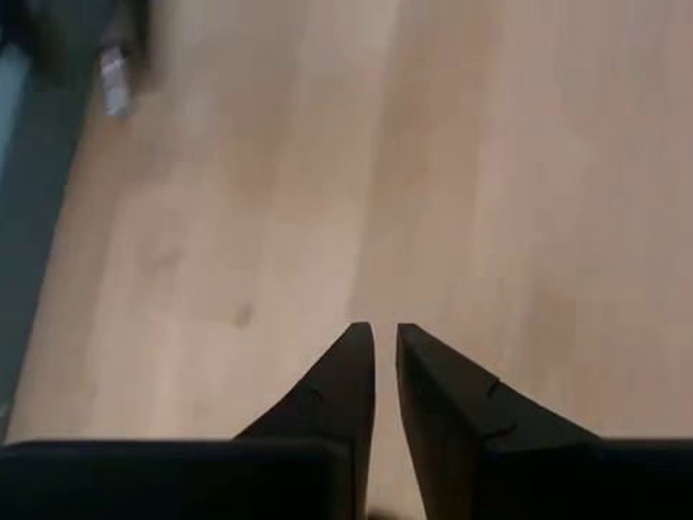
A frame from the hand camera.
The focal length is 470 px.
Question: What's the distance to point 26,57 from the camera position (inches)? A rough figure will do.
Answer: 9 inches.

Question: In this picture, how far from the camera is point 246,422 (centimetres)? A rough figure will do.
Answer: 22 centimetres.

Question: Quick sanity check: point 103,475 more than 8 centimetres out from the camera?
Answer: No.

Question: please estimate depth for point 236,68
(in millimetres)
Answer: 245 millimetres.

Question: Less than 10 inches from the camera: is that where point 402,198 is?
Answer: Yes.

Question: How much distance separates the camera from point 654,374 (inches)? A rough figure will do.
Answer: 7 inches.

